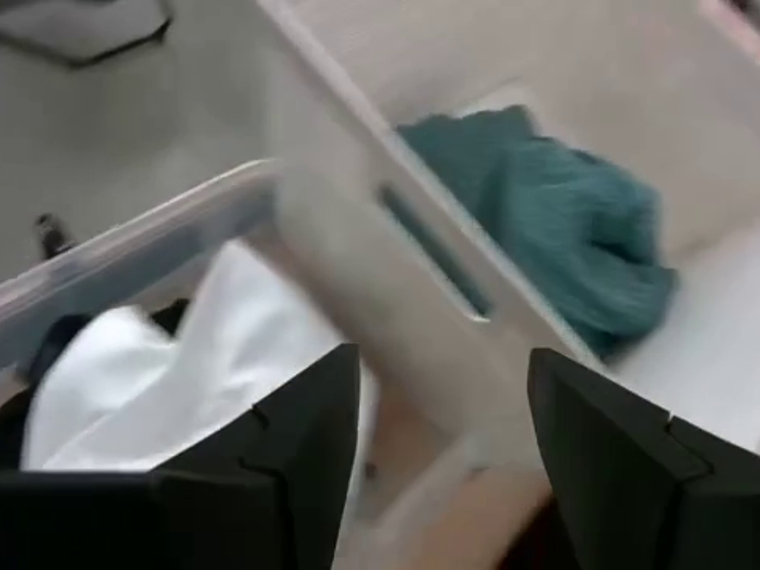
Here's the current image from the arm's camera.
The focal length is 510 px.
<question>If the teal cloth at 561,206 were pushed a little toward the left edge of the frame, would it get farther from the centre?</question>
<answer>no</answer>
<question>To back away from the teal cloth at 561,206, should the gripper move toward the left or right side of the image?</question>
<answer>left</answer>
